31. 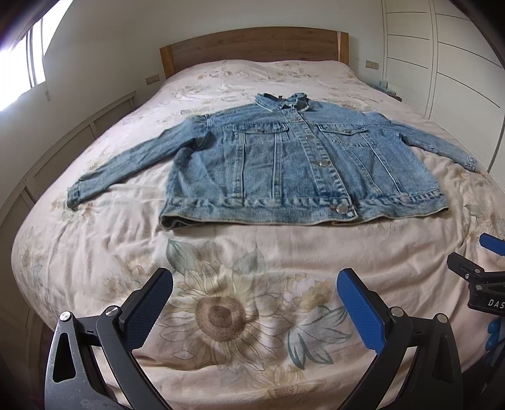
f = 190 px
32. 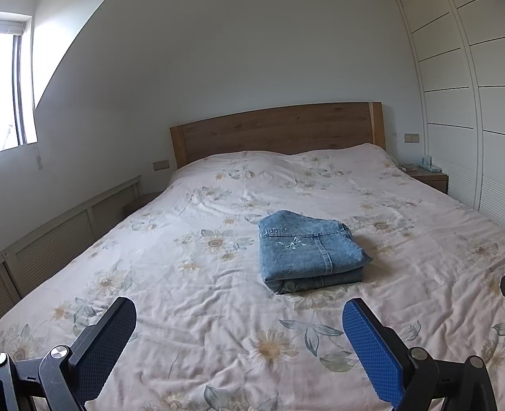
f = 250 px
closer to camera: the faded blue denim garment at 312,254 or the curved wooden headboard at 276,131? The faded blue denim garment.
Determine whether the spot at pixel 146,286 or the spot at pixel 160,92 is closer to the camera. The spot at pixel 146,286.
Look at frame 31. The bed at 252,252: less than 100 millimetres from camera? No.
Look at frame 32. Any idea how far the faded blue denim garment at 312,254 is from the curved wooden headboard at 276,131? About 1514 millimetres.
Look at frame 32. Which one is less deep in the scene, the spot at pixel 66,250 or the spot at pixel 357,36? The spot at pixel 66,250.
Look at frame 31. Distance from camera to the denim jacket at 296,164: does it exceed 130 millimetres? Yes.
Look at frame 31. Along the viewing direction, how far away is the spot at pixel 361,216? About 205 millimetres.
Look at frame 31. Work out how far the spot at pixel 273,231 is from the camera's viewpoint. About 206 millimetres.
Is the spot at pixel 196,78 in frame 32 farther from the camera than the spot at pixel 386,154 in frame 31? Yes.
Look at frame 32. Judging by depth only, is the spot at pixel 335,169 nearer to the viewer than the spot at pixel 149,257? No.
